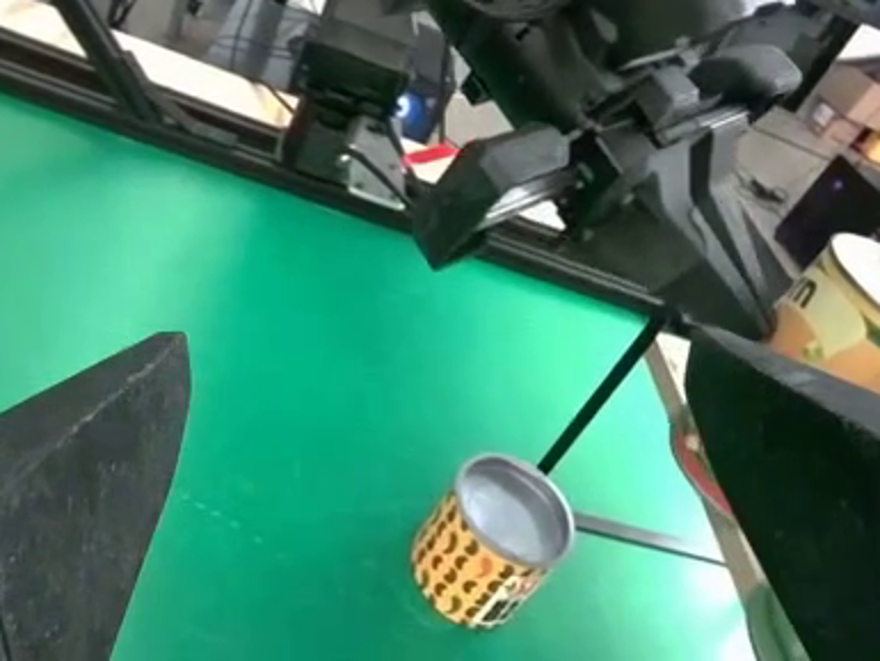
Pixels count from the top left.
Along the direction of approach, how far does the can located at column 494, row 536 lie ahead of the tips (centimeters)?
18.0cm
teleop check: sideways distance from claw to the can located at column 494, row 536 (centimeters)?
right 4.0cm
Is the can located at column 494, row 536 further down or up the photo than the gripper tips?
down
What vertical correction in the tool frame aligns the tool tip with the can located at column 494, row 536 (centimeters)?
down 19.3cm
